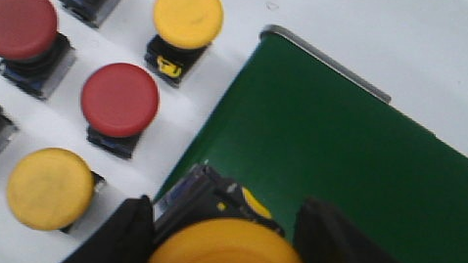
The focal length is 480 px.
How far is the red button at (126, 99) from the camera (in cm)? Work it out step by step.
Physical size ≈ 3.7 cm
Edges: (81, 99), (158, 99)
Apparent size = 158 − 81 = 77 px
Depth = focal length × physical size ÷ apparent size = 480 × 3.7 ÷ 77 = 23.1 cm
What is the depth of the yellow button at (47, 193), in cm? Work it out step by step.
Physical size ≈ 3.8 cm
Edges: (31, 227), (69, 151)
Apparent size = √((69 − 31)² + (227 − 151)²) = 85 px
Depth = focal length × physical size ÷ apparent size = 480 × 3.8 ÷ 85 = 21.5 cm
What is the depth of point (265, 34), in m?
0.272
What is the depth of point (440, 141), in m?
0.269
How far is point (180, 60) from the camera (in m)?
0.285
